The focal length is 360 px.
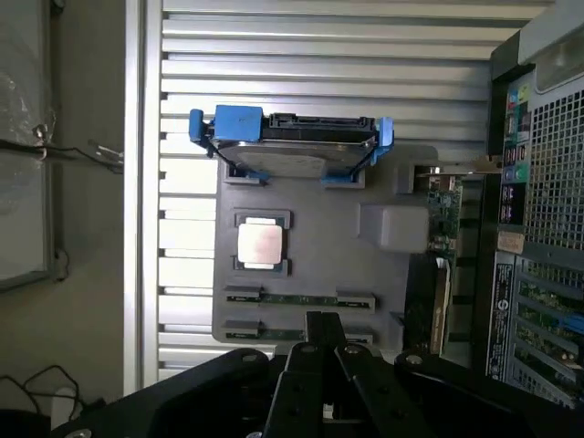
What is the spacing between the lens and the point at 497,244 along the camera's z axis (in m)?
0.343

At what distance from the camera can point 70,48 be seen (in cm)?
114.4

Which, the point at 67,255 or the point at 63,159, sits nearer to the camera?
the point at 63,159

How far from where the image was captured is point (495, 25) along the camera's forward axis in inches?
13.75

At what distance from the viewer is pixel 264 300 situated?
339 millimetres

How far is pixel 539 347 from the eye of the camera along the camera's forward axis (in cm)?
30.5

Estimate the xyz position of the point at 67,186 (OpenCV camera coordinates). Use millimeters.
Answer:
(-744, -122, 1186)

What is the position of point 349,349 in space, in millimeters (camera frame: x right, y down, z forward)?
(18, 39, 110)

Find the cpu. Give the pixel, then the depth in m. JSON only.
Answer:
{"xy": [260, 244], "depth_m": 0.345}

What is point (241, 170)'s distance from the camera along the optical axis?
323mm

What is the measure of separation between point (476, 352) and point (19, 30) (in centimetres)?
135.1

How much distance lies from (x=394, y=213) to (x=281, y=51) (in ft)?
0.749

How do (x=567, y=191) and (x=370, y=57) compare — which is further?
(x=370, y=57)

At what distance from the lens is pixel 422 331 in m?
0.301

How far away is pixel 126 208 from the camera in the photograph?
368 mm

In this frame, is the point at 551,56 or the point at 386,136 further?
the point at 551,56

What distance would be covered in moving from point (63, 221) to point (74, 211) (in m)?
0.052

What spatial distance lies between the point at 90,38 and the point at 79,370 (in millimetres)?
1109
